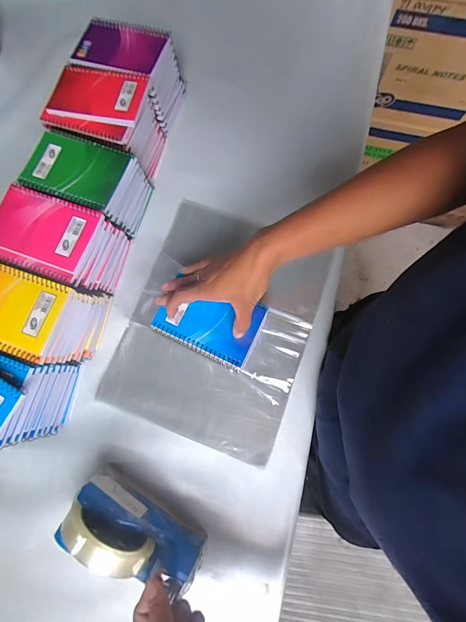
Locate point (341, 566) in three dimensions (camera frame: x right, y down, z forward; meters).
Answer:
(0.241, 0.571, 0.711)

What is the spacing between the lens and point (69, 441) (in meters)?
0.431

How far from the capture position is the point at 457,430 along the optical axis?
7.20 inches

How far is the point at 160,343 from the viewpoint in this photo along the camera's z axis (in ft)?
1.517

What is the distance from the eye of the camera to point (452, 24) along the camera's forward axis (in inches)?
26.67

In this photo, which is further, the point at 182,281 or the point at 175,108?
the point at 175,108

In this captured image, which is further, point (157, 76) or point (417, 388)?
point (157, 76)

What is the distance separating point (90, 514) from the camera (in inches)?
13.49

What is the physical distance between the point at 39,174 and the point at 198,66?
0.591 m

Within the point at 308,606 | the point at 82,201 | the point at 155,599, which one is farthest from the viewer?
the point at 308,606

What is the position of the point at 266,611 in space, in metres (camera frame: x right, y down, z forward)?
(0.038, 0.344, 0.363)

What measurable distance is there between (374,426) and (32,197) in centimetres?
44.9

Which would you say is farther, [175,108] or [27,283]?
[175,108]

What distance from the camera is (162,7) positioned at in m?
0.699

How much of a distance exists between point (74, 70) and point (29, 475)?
572 mm

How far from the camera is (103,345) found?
46.6 cm

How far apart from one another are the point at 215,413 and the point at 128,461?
131 millimetres

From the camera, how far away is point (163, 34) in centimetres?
46.7

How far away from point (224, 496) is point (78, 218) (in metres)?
0.394

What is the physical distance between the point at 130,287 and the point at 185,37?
0.647 m

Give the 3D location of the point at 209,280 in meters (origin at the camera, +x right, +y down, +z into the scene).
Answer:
(-0.027, -0.035, 0.367)

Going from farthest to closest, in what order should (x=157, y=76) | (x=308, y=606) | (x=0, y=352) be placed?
1. (x=308, y=606)
2. (x=157, y=76)
3. (x=0, y=352)

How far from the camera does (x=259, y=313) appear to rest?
411 mm
